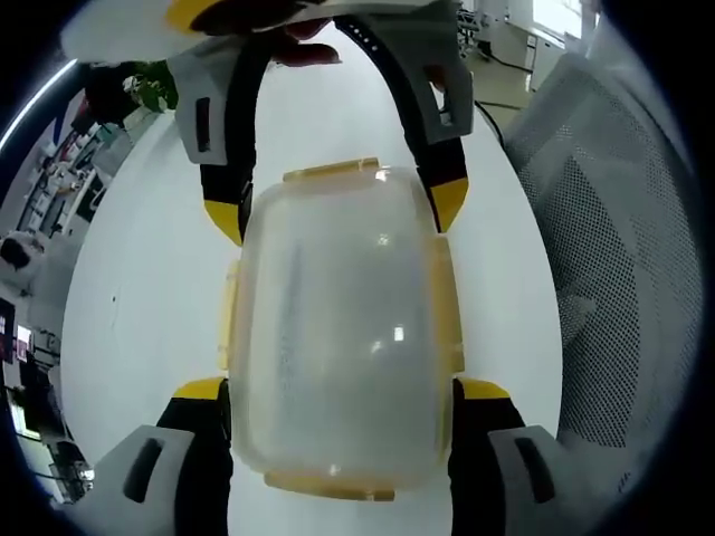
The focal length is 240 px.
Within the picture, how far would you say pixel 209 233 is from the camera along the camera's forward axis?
0.806 feet

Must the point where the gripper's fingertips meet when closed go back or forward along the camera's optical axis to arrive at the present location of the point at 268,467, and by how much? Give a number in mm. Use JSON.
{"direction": "back", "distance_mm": 21}

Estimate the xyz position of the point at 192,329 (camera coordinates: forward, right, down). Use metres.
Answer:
(0.203, -0.168, 0.062)

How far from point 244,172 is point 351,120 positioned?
0.24 m

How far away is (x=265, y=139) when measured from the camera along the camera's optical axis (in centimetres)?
29.7

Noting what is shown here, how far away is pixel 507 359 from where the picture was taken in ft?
0.45

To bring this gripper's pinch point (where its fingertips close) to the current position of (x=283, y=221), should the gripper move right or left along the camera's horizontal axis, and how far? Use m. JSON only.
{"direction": "left", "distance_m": 0.046}

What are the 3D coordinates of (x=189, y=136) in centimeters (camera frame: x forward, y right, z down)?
(7.2, -7.0, -5.8)

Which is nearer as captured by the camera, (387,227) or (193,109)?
(193,109)

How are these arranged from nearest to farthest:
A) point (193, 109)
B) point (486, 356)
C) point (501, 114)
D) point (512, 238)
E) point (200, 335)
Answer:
point (193, 109), point (486, 356), point (512, 238), point (200, 335), point (501, 114)

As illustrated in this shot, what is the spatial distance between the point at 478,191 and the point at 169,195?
1.546 ft

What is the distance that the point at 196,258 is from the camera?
0.24 m

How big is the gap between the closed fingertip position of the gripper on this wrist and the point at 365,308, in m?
0.03

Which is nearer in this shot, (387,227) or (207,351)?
(387,227)

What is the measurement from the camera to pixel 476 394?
81mm

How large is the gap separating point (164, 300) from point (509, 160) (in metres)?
0.46

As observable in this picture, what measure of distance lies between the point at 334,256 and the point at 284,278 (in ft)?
0.12

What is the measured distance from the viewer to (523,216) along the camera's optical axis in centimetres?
17.4

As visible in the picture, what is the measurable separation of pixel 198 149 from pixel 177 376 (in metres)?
0.24

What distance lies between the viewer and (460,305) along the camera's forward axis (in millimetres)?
162

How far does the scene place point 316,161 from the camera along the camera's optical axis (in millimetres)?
249

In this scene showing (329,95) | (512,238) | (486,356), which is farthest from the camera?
(329,95)

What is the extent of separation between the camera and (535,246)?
0.16 metres

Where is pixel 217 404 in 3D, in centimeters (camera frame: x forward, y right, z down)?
(7.3, -5.4, 5.4)

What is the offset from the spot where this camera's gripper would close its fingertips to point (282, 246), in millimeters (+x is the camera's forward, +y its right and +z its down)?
(32, -45, -67)

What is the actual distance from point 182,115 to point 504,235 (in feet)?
0.76

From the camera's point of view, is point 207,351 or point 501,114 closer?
point 207,351
